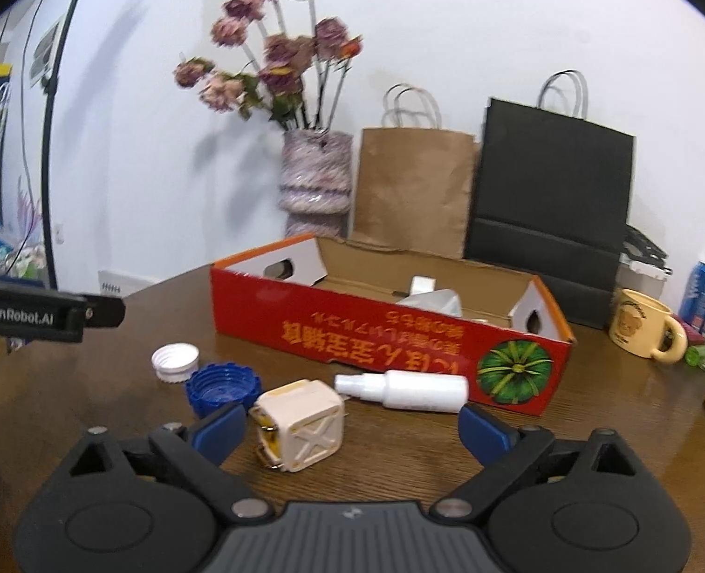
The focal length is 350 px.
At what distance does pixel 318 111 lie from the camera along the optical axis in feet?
1.72

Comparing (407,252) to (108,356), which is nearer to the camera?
(108,356)

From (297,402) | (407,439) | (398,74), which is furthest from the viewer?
(398,74)

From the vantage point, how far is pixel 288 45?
0.42m

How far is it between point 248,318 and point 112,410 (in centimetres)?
15.5

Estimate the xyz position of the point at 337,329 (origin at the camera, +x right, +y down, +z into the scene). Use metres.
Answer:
(-0.012, 0.036, 0.286)

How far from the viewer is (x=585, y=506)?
0.145 feet

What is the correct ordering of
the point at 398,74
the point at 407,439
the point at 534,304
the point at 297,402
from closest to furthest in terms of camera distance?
the point at 297,402
the point at 407,439
the point at 534,304
the point at 398,74

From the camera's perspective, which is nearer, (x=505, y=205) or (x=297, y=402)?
(x=297, y=402)

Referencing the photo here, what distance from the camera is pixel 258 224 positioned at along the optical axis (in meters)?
0.77

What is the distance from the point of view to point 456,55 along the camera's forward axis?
53.0 cm

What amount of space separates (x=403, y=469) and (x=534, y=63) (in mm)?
687

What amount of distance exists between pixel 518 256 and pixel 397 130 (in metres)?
0.30

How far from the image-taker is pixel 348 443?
8.26 inches

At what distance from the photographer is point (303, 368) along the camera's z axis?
29.2 cm

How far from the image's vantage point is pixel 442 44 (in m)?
0.53

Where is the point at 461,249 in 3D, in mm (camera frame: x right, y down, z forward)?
(180, -63, 558)

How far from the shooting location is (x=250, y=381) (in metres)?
0.23

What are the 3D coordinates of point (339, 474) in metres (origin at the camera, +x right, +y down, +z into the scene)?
(-0.008, 0.110, 0.183)

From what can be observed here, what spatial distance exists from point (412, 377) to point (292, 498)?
123 mm

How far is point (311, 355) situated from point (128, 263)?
977 mm

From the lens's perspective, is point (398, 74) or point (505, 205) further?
point (398, 74)

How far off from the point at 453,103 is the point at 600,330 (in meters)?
0.47
